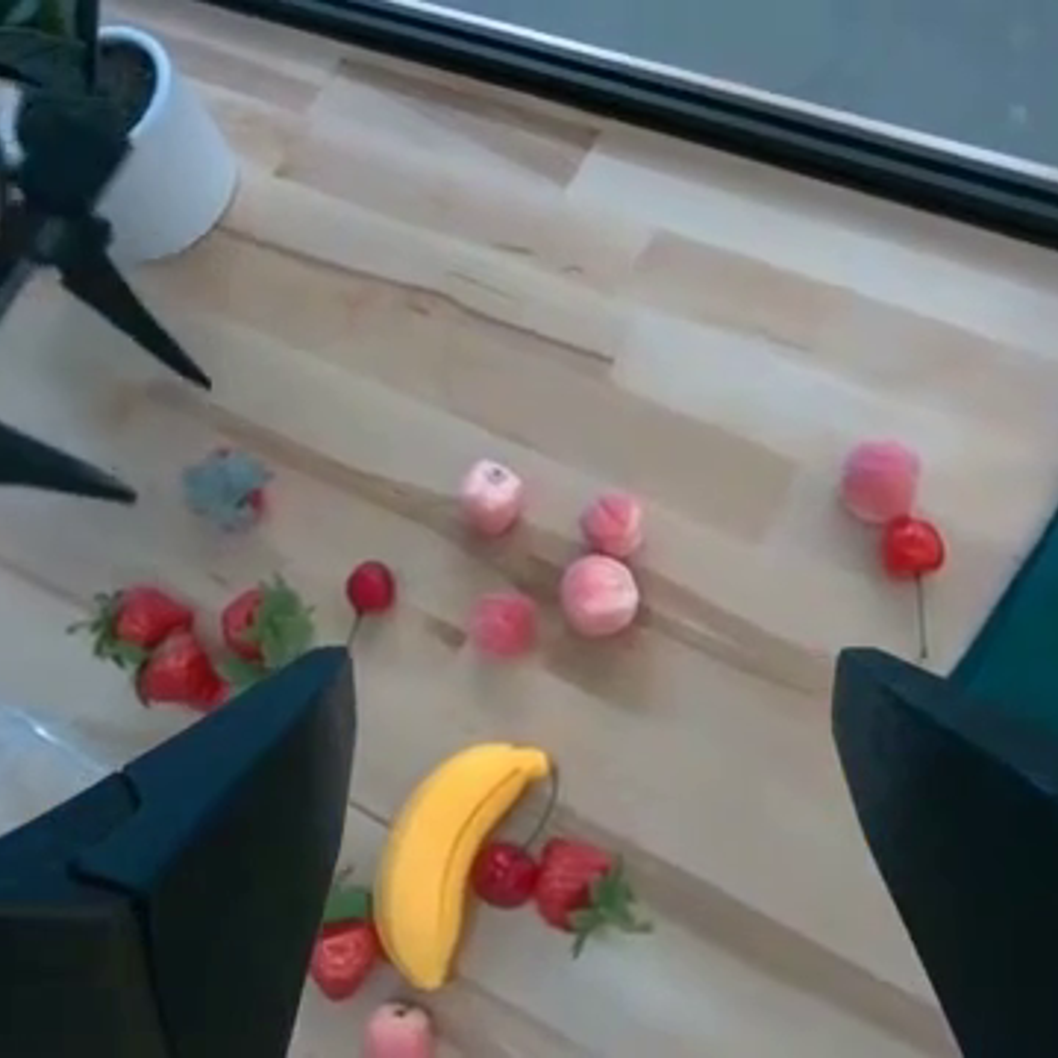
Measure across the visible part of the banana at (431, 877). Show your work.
Physical size ≈ 8.7 cm
Opposite edges: (392, 957), (497, 744)
Size in the image = √((497 − 392)² + (957 − 744)²) = 237 px
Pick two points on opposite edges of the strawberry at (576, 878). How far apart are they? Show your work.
Physical size ≈ 3.5 cm
Opposite edges: (558, 839), (599, 929)
Size in the image = √((599 − 558)² + (929 − 839)²) = 99 px
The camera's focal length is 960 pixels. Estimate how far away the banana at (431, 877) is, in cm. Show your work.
Depth = focal length × physical size ÷ size in the image = 960 × 8.7 ÷ 237 = 35.2 cm
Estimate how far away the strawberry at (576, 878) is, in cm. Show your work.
Depth = focal length × physical size ÷ size in the image = 960 × 3.5 ÷ 99 = 33.9 cm
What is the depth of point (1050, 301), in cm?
42.0
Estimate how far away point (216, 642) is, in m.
0.441
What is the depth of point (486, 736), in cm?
40.2
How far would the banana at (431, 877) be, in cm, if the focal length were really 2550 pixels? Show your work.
Depth = focal length × physical size ÷ size in the image = 2550 × 8.7 ÷ 237 = 93.6 cm
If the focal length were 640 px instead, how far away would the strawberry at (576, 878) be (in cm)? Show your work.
Depth = focal length × physical size ÷ size in the image = 640 × 3.5 ÷ 99 = 22.6 cm
